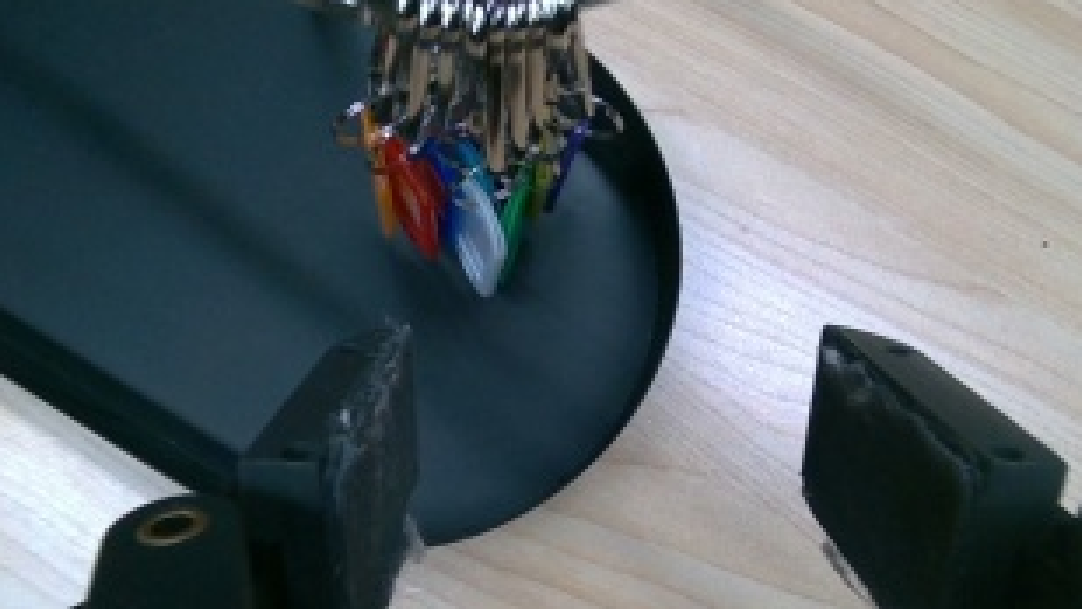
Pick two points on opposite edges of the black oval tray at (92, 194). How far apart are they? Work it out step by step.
Real size ~ 14.6 cm
Edge pixels: (145, 459), (283, 0)
Size in pixels = sqrt((283 - 145)**2 + (459 - 0)**2) = 479 px
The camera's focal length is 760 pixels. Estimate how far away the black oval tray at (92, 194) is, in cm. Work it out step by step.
Depth = focal length * real size / size in pixels = 760 * 14.6 / 479 = 23.2 cm
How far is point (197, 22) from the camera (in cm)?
23.7
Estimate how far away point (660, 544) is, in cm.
21.6
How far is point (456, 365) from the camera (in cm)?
22.0
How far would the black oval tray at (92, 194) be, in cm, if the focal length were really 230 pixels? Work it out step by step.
Depth = focal length * real size / size in pixels = 230 * 14.6 / 479 = 7.0 cm
